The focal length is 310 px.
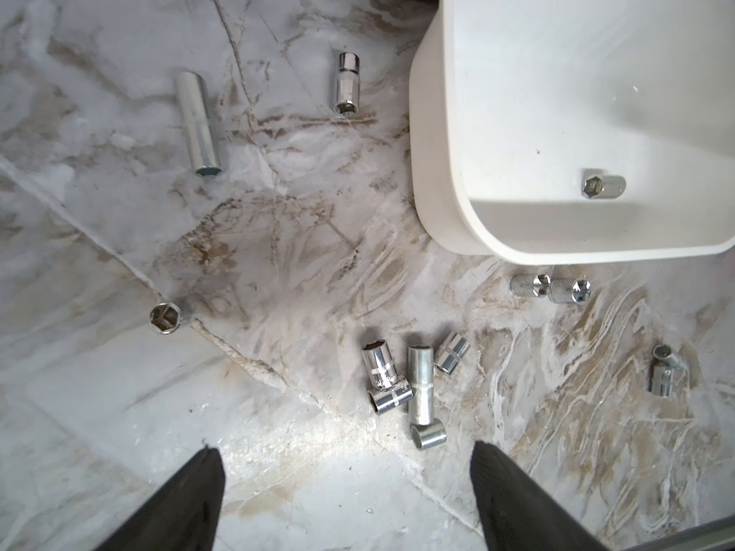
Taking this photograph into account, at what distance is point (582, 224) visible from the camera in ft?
0.877

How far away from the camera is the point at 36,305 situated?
149mm

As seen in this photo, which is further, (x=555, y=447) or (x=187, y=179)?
(x=555, y=447)

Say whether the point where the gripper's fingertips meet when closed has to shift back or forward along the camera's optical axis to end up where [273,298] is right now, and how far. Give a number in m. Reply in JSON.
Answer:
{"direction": "forward", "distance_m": 0.095}

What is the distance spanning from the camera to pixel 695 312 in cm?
31.9

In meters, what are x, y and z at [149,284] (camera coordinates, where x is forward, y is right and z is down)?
(0.166, -0.123, 0.005)

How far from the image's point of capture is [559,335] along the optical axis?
26.3 centimetres

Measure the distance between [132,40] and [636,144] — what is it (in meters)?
0.380

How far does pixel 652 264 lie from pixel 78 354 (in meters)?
0.440

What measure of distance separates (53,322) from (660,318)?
0.460 m

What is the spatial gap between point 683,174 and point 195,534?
1.238ft

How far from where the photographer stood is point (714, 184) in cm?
25.0

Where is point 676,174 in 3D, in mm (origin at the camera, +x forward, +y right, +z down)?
(270, 248, -76)

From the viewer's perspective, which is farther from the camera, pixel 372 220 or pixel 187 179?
pixel 372 220

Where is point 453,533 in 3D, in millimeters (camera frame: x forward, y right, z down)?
(228, 63, 179)

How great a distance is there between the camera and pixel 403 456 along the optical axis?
0.706 feet

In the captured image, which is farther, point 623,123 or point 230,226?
point 623,123

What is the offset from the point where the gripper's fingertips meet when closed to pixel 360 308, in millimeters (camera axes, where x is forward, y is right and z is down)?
(114, 1, -33)

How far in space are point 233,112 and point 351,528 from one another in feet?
0.854

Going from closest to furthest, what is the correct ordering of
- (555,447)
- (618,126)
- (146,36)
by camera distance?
1. (146,36)
2. (555,447)
3. (618,126)

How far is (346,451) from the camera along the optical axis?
202mm

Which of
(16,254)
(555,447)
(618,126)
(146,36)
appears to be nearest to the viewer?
(16,254)

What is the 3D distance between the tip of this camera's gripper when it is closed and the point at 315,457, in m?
0.120

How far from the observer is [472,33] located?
0.223 m

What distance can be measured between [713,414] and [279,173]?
460 millimetres

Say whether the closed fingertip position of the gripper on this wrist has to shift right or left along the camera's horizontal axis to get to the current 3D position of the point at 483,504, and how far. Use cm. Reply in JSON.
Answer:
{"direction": "right", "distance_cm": 3.8}

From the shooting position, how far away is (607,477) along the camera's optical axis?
279 millimetres
